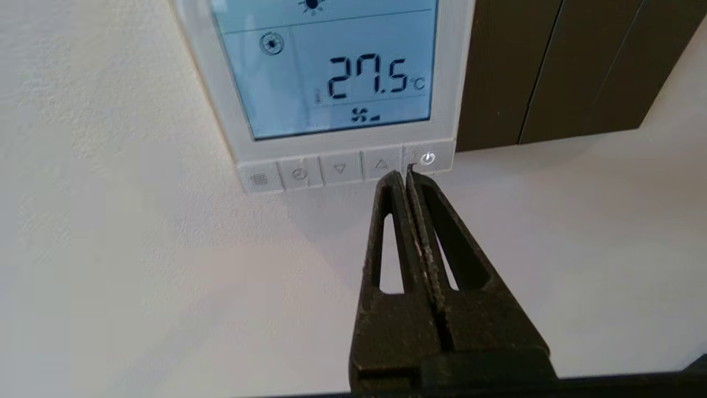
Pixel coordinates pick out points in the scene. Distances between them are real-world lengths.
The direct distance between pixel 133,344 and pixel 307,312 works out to 119 mm.
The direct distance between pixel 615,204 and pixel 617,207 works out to 4 mm.
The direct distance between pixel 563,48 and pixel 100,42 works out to 163 mm.
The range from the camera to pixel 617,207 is 208 mm.
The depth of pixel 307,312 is 240 mm.
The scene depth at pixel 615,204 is 205 mm.
